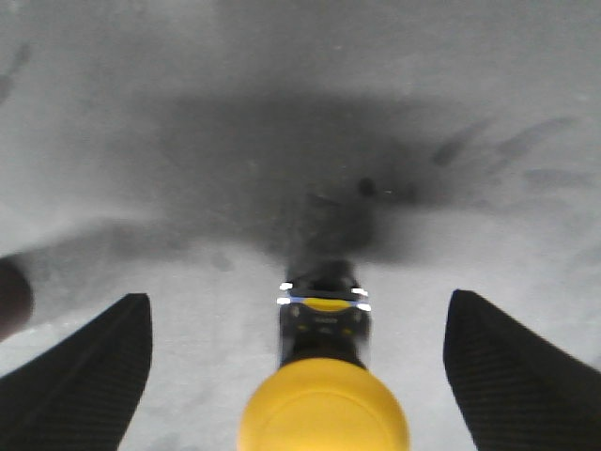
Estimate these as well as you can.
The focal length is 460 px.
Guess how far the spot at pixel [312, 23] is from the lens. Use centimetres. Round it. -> ~17 cm
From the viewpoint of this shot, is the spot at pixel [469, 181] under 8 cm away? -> No
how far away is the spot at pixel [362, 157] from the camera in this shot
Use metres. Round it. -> ~0.17 m
